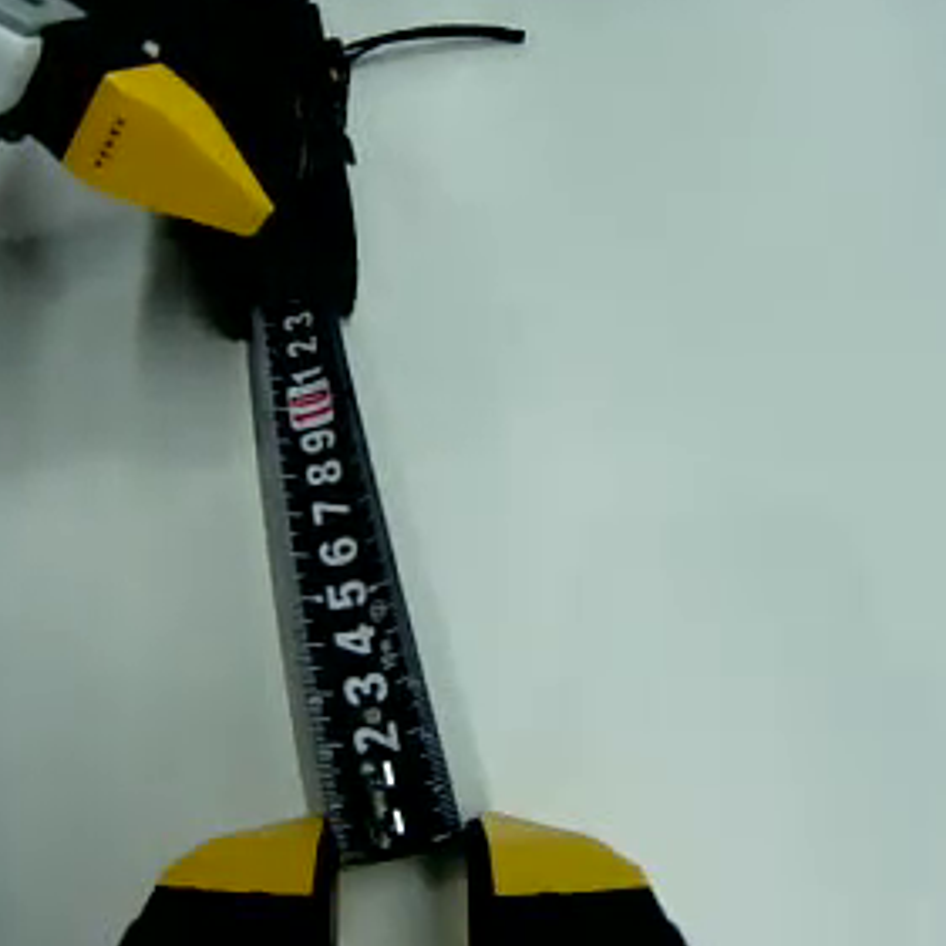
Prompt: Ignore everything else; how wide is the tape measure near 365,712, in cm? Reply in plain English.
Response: The tape measure near 365,712 is approximately 2.3 centimeters in width.

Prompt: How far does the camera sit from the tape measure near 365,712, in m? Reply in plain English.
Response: The estimated depth of the tape measure near 365,712 from the camera is 0.125 meters.

